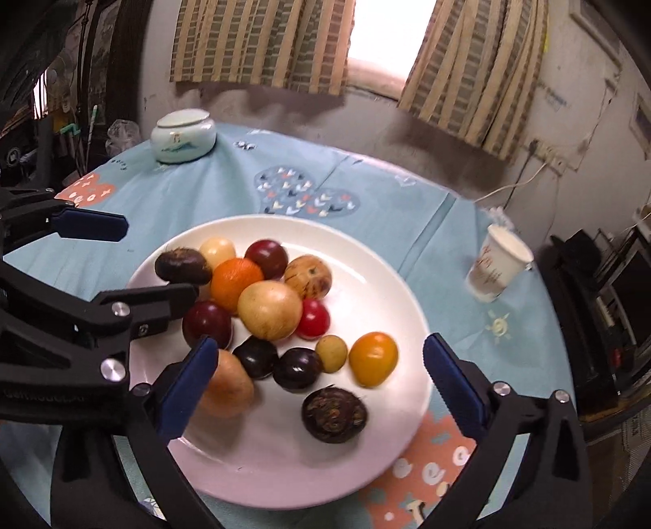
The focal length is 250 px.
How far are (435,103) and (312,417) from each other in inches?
35.05

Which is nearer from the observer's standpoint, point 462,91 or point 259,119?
point 462,91

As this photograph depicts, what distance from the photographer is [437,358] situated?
9.3 centimetres

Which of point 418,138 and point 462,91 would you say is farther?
point 418,138

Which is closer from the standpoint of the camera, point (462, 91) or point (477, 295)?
point (477, 295)

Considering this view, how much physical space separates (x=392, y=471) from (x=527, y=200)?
113.0 cm

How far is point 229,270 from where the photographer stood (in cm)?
18.1

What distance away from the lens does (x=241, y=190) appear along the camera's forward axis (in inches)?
13.27

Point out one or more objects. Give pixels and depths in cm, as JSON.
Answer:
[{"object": "plate", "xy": [366, 252], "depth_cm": 24.9}, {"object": "paper cup", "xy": [499, 265], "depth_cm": 24.1}, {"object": "rough brown fruit", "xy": [335, 414], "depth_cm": 13.9}]

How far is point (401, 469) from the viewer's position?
0.14 meters

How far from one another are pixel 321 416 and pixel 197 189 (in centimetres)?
33.5

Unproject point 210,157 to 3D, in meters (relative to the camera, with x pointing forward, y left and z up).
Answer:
(0.411, 0.212, 0.207)

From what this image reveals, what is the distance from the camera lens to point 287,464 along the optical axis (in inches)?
4.92

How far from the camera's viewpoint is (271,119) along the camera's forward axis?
0.94 m

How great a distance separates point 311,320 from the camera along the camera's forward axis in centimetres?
18.7

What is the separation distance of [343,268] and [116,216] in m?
0.21

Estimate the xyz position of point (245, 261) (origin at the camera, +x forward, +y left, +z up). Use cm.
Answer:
(19.0, 6.0, 0.4)

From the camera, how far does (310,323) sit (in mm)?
187
